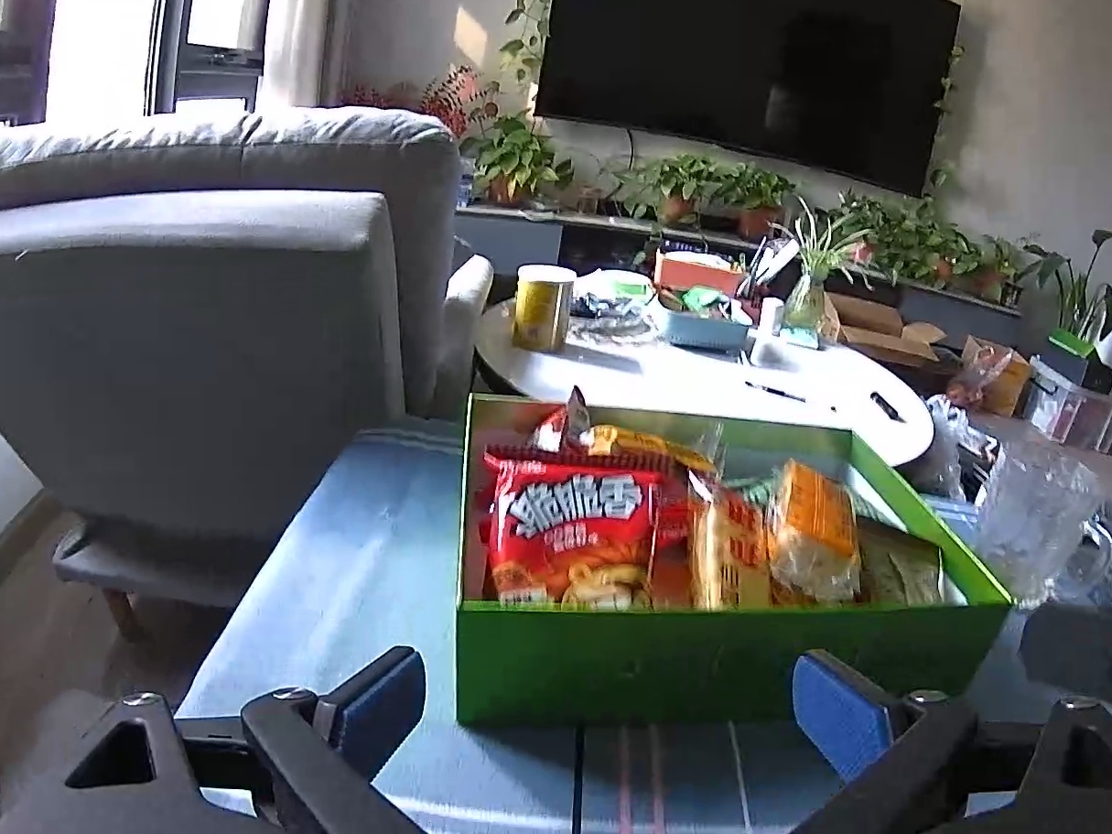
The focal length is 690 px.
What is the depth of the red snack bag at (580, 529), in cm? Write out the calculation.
True size ≈ 7.2 cm
Edges: (491, 526), (652, 532)
Size in pixels = √((652 - 491)² + (532 - 526)²) = 161 px
Depth = focal length × true size / size in pixels = 690 × 7.2 / 161 = 30.9 cm
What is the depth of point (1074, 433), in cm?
235.6
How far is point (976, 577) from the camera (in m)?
0.335
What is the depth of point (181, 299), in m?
0.464
